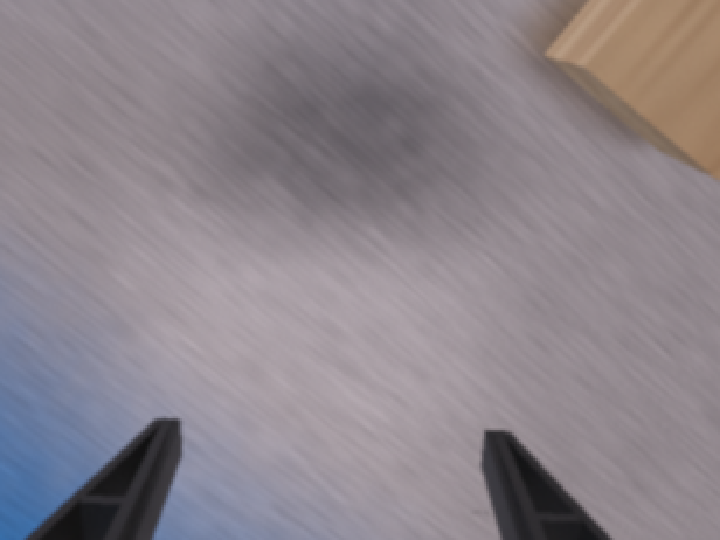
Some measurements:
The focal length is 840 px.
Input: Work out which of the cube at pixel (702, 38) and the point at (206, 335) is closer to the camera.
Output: the cube at pixel (702, 38)
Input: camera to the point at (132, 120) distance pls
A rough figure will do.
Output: approx. 0.19 meters
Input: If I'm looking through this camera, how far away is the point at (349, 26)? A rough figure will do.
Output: approx. 0.19 meters
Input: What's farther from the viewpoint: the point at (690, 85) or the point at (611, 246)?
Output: the point at (611, 246)
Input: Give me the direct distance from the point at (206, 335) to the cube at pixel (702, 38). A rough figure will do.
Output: approx. 0.13 meters
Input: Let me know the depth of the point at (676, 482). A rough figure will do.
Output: approx. 0.22 meters
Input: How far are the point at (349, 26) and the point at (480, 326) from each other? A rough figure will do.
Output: approx. 0.08 meters
